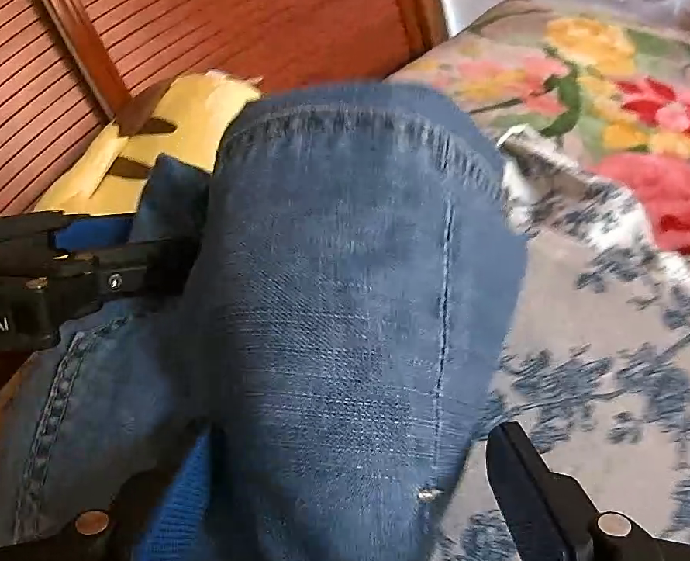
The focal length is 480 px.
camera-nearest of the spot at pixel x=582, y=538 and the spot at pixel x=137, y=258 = The spot at pixel x=582, y=538
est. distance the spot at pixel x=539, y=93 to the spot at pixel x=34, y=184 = 0.792 meters
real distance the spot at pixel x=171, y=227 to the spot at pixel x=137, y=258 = 0.018 meters
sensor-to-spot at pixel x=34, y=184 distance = 0.523 meters
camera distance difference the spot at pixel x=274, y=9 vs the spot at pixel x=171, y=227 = 0.580 meters
